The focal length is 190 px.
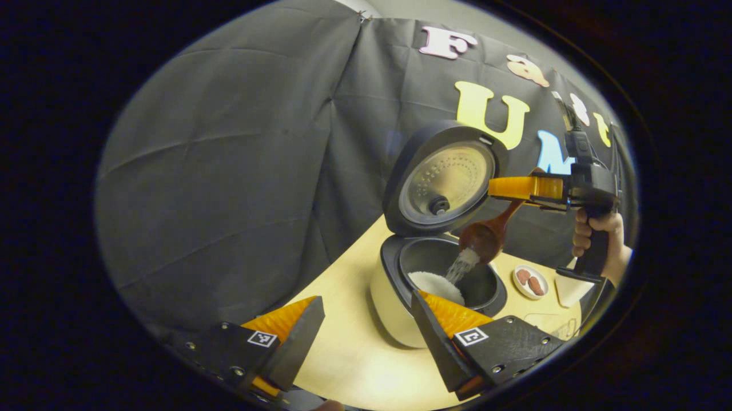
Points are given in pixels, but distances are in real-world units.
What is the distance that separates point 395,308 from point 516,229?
0.76m

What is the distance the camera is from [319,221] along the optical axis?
1.01m

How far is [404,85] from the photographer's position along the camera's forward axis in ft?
1.98

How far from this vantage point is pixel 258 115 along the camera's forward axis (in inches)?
17.58

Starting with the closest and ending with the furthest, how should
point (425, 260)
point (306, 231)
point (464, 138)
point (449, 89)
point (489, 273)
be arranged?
point (464, 138) → point (489, 273) → point (425, 260) → point (449, 89) → point (306, 231)

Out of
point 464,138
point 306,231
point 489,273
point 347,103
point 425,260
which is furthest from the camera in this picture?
point 306,231

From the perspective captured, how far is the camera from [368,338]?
280 mm

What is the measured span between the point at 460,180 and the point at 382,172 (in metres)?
0.53

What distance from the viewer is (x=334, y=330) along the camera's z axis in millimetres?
284

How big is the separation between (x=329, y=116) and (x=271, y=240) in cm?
67.1

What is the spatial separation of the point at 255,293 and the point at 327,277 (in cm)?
55.6

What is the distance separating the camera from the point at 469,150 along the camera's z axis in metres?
0.26

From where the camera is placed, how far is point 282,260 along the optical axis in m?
0.77

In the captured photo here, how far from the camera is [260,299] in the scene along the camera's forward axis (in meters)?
0.69

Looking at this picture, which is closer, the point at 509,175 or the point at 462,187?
the point at 462,187

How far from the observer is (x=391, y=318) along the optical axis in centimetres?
25.7

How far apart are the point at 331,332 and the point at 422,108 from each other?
2.922ft

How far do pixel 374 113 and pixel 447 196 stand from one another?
58.1cm

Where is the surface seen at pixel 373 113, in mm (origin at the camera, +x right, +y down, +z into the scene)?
(22, -483, 693)

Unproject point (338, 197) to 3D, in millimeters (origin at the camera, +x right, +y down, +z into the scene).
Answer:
(-151, -78, 915)

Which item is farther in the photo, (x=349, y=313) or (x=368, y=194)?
(x=368, y=194)

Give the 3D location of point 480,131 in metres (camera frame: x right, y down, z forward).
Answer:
(0.170, -0.137, 0.215)
